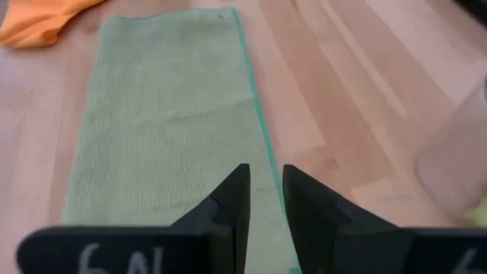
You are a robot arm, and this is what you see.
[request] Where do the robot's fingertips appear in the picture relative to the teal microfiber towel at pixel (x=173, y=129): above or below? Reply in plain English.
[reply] In the picture, the robot's fingertips are below the teal microfiber towel at pixel (x=173, y=129).
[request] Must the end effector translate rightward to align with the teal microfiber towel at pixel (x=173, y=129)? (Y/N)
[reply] N
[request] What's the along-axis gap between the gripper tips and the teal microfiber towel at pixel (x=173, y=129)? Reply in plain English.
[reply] Looking down the gripper's axis, the fingertips are behind the teal microfiber towel at pixel (x=173, y=129) by 6.4in.
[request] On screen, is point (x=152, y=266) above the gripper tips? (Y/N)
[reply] N.
